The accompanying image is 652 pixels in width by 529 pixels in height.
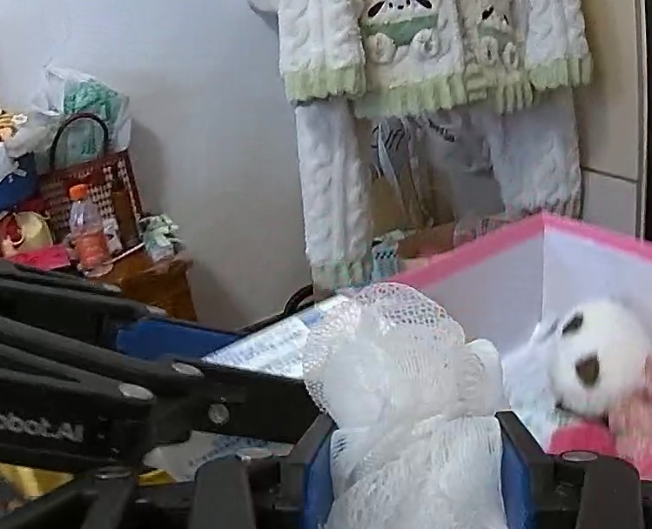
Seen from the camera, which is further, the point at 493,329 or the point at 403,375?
the point at 493,329

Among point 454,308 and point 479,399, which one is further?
point 454,308

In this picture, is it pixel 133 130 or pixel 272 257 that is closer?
pixel 133 130

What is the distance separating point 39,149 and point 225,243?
563 millimetres

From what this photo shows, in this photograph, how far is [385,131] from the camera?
1604 mm

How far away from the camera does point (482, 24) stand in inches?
40.46

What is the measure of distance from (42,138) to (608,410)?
1188 millimetres

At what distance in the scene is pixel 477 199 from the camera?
1.537 meters

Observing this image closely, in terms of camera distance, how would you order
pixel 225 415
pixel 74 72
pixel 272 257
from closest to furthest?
1. pixel 225 415
2. pixel 74 72
3. pixel 272 257

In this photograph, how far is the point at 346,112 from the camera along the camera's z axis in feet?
3.437

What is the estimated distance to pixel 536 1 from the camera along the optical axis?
102.5cm

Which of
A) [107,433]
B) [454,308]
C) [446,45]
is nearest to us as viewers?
[107,433]

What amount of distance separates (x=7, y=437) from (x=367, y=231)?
104.8 centimetres

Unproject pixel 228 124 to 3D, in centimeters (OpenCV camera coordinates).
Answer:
(-24.4, -34.1, 156.9)

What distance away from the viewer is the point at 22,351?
0.126 metres

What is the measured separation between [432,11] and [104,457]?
0.975 meters

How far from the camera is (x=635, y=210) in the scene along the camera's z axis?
1.189m

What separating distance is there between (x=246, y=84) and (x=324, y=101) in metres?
0.599

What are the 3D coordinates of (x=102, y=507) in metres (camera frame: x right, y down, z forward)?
(-0.031, 0.032, 0.079)

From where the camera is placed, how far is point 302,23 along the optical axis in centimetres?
94.0

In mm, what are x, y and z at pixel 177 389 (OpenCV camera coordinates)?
(-33, 27, 137)

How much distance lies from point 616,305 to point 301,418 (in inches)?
12.03

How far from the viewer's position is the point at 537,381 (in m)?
0.453
